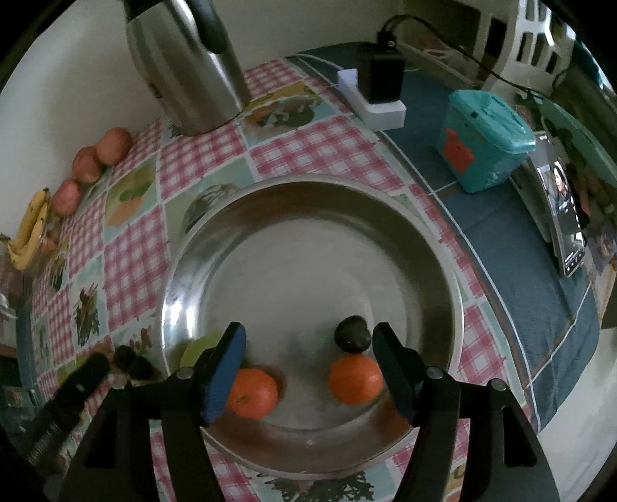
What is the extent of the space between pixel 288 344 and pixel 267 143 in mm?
210

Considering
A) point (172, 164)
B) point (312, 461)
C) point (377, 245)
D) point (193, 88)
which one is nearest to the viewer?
point (312, 461)

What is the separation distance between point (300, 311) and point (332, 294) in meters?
0.029

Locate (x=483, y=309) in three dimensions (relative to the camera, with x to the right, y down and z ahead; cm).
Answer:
(15.0, 3.7, 15.9)

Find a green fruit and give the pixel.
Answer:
(201,346)

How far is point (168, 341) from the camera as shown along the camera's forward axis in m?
0.162

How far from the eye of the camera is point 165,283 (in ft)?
0.562

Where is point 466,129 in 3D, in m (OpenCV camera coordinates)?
(0.136, -0.116, 0.144)

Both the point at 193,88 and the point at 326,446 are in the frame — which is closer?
the point at 326,446

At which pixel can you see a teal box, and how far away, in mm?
[486, 143], 130 mm

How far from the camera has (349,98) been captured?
0.240 metres

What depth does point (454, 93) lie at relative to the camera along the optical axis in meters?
0.137

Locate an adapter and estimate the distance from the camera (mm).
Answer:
(378, 97), 196 mm

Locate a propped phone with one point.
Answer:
[567, 216]

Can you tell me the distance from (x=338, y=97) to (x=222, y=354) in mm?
313

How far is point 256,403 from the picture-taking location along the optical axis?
13.7 centimetres

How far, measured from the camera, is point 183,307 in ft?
0.593

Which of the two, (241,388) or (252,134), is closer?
(241,388)

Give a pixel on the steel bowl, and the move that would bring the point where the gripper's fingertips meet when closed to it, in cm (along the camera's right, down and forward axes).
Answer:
[309, 185], offset (0.0, -10.0, 5.2)

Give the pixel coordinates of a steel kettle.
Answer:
(185, 66)

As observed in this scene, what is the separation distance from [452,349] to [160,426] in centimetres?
26.9

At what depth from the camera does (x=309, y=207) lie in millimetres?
194

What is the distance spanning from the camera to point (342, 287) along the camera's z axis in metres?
0.183
